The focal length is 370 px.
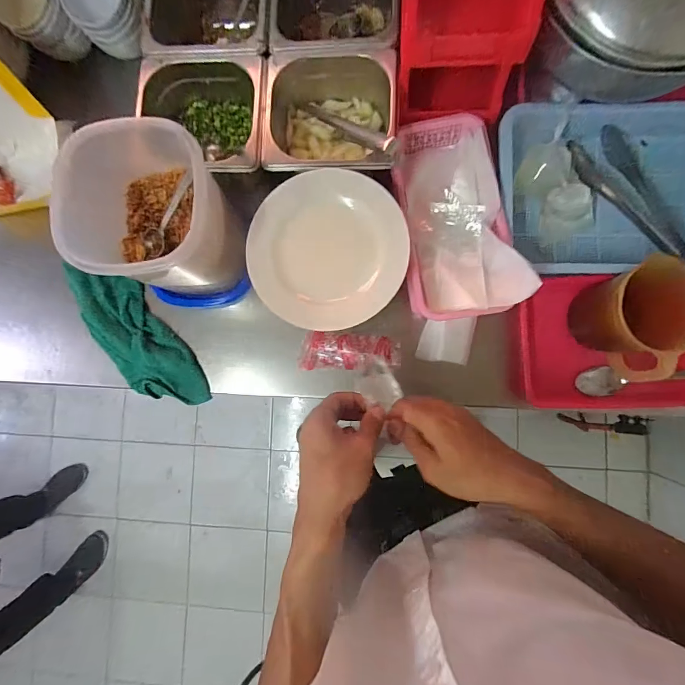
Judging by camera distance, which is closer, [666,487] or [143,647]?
[666,487]

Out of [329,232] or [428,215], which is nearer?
[329,232]

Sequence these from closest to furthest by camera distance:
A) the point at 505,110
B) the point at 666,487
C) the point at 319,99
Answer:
the point at 505,110 < the point at 319,99 < the point at 666,487

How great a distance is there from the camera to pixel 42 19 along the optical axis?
0.53 meters

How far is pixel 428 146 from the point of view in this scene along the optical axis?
0.54 meters

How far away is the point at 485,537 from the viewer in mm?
344

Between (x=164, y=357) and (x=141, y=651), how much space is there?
146.8 centimetres

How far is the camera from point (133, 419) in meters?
1.48

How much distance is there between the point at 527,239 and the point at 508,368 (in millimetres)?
192

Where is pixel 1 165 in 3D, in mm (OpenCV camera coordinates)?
(-566, -294, 614)

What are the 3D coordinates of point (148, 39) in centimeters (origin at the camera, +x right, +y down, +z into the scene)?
(-26.7, -41.7, 50.9)

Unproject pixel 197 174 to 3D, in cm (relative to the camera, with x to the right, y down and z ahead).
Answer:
(-15.2, -17.6, 38.8)

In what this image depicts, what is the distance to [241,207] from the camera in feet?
1.92

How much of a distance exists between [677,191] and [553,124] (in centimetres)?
22.8

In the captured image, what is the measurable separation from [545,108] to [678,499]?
1.27 metres

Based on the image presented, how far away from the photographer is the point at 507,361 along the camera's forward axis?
22.44 inches

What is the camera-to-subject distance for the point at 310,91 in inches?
21.56

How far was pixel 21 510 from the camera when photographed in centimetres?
134.5

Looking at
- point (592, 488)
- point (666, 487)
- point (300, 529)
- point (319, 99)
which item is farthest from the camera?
point (592, 488)

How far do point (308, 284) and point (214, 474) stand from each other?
1.22m

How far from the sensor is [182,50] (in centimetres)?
50.2

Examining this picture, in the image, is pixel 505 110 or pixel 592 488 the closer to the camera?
pixel 505 110

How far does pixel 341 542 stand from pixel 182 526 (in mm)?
1359
